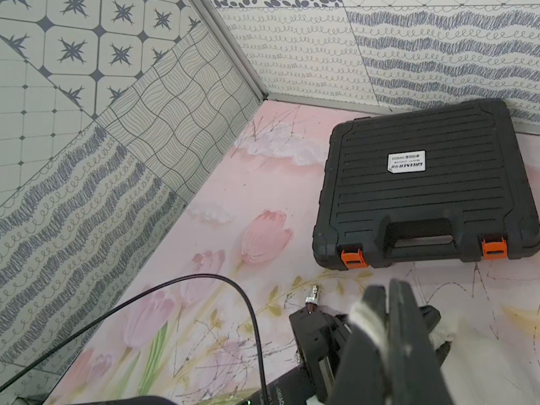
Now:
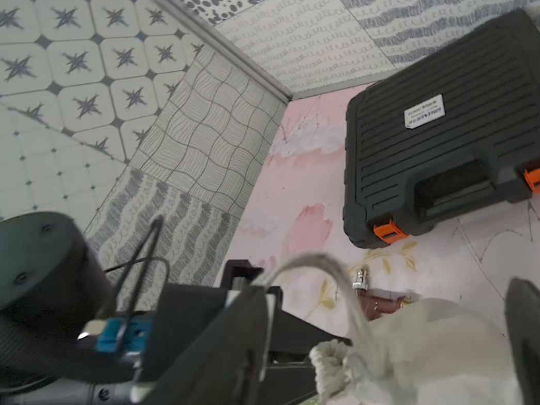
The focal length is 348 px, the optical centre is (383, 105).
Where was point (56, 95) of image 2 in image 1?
[44, 31]
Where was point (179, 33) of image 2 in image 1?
[181, 4]
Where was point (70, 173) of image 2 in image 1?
[34, 114]
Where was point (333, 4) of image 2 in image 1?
[345, 36]
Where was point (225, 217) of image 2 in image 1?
[172, 196]
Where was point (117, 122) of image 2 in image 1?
[97, 75]
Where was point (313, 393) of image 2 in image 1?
moved
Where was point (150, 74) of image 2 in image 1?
[142, 35]
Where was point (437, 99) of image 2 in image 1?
[420, 154]
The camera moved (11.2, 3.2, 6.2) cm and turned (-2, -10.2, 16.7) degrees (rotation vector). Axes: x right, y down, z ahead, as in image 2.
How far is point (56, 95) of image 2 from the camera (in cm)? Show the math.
Same point in image 1: (44, 31)
Lens distortion: small, but non-square pixels can throw off triangulation
Depth ≈ 63.7 cm
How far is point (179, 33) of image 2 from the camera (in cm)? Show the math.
Same point in image 1: (181, 4)
Lens distortion: small, but non-square pixels can throw off triangulation
Depth ≈ 83.0 cm
